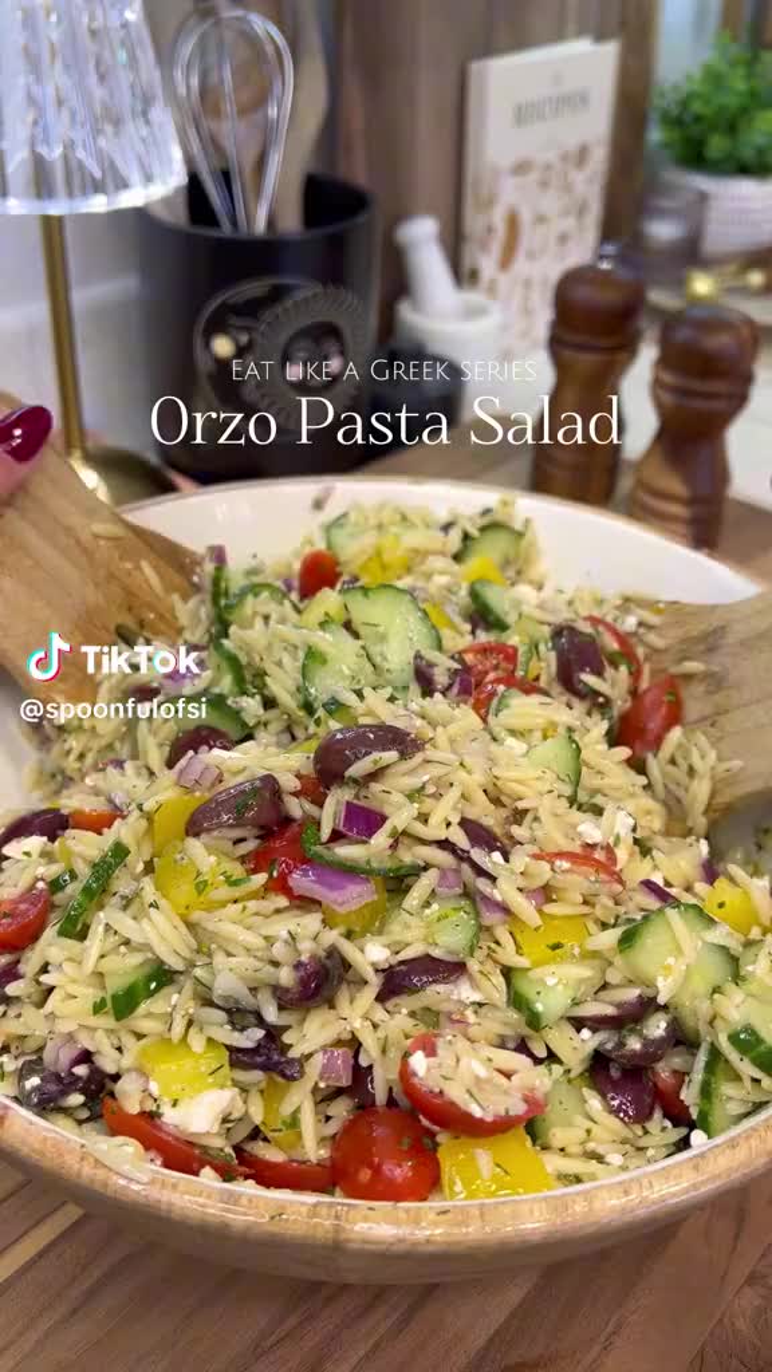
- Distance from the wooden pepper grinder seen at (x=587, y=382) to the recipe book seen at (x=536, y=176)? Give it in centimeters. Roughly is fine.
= 34
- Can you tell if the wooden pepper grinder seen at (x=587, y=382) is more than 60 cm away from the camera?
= yes
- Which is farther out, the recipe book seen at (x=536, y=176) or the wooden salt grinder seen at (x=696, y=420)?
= recipe book
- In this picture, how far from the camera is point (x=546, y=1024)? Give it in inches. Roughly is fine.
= 27
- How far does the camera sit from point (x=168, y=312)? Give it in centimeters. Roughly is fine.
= 105
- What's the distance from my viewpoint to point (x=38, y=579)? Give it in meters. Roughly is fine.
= 0.84
